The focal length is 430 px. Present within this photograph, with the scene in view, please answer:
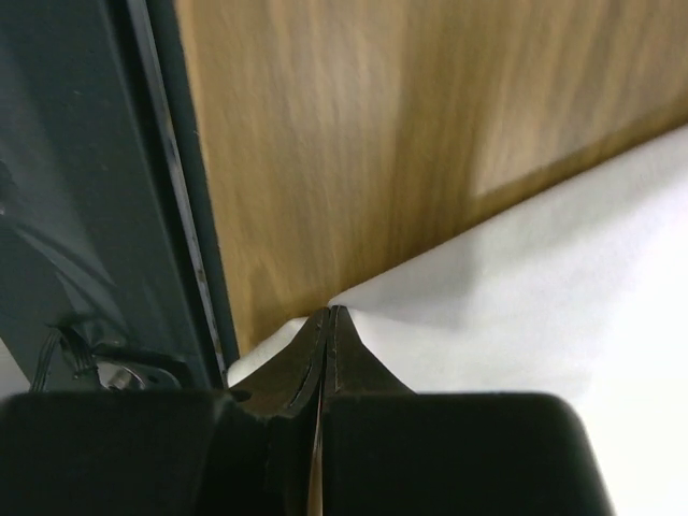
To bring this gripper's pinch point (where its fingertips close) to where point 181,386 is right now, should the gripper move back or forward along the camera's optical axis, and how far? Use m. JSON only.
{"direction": "forward", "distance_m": 0.080}

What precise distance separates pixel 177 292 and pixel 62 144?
7.1 cm

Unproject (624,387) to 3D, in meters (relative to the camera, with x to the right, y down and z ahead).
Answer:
(0.100, 0.045, 0.151)

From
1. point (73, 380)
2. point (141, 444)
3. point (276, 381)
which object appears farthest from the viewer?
point (73, 380)

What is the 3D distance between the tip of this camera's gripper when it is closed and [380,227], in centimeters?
3.6

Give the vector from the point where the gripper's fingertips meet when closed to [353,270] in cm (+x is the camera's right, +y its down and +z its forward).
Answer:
(0.8, -1.6, 0.4)

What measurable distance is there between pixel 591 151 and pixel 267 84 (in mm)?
90

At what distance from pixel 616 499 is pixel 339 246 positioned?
173mm

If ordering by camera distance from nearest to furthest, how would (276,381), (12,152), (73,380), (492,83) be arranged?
(276,381) < (492,83) < (12,152) < (73,380)

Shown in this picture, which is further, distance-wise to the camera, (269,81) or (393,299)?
(393,299)

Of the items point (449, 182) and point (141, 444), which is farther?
point (449, 182)

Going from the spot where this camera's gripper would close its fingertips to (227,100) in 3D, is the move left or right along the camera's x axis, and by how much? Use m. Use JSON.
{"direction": "left", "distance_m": 0.030}

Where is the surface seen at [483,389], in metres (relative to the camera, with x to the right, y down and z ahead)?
(0.054, 0.050, 0.166)

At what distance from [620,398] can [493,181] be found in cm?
10.0

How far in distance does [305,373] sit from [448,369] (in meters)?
0.09

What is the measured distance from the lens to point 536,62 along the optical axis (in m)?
0.10

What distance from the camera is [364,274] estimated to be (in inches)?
6.01

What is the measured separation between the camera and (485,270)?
0.445ft

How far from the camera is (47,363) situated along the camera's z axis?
239 mm

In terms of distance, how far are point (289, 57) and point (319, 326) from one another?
0.244 feet

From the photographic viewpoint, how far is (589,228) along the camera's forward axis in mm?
119

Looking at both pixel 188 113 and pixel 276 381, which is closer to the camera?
pixel 276 381

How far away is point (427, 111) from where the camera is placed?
0.376 feet

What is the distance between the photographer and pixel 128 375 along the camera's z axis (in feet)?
0.79

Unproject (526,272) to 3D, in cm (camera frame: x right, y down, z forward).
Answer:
(5.6, 0.4, 13.3)

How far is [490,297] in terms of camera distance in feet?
0.46

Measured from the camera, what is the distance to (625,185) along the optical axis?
0.364ft
